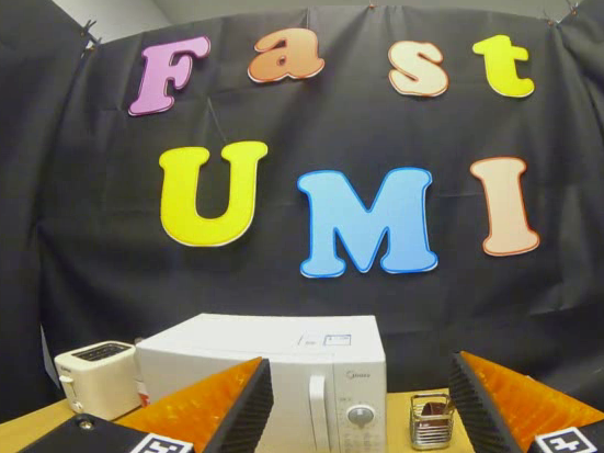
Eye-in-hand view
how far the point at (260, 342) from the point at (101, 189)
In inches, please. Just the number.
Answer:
29.9
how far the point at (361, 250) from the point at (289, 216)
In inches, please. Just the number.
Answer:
8.1
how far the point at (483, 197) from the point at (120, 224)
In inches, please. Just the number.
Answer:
40.5
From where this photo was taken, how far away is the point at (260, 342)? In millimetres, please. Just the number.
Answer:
579
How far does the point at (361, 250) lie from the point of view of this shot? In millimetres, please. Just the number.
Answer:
860
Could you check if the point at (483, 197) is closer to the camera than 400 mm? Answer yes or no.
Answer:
no
